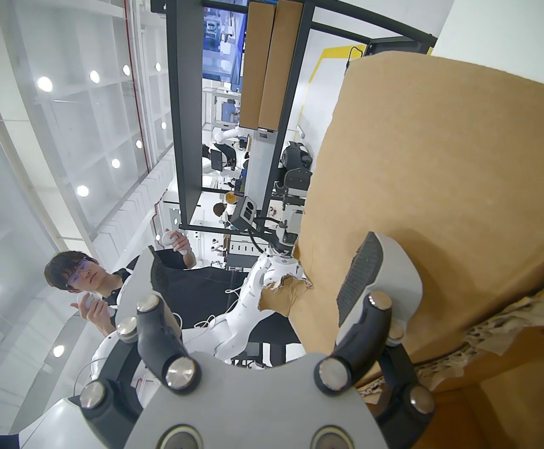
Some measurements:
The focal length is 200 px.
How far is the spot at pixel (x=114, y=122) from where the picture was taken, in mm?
The camera is 3977 mm from the spot at pixel (x=114, y=122).

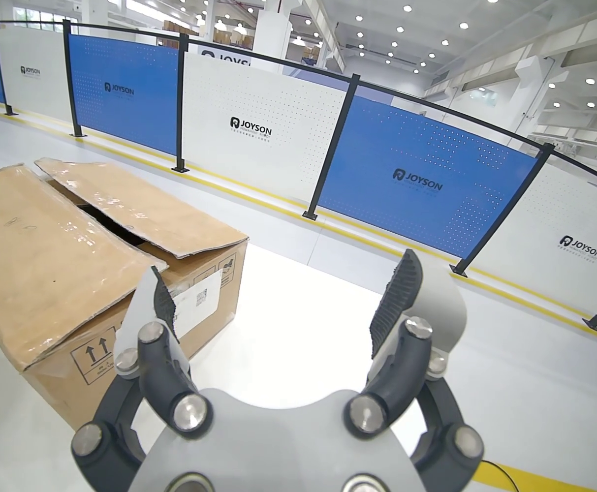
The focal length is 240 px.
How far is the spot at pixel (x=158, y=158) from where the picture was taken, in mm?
The camera is 2505 mm from the spot at pixel (x=158, y=158).

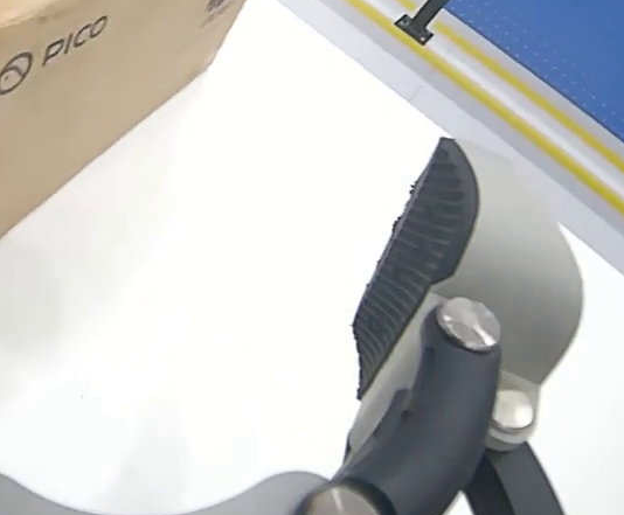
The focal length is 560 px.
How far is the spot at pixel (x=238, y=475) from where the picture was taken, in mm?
The camera is 301 mm from the spot at pixel (x=238, y=475).

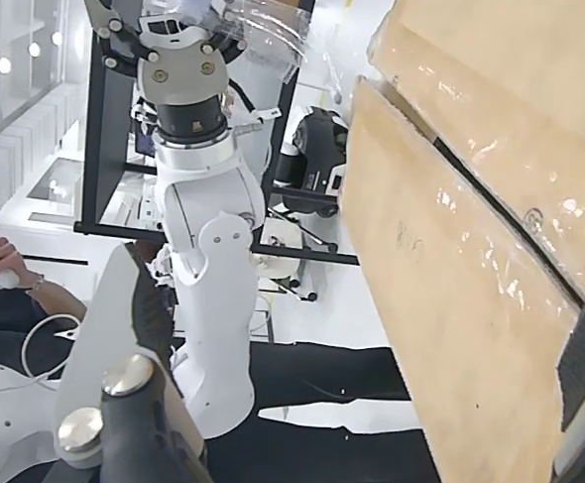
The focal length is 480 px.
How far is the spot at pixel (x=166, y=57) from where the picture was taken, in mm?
The camera is 408 mm from the spot at pixel (x=166, y=57).

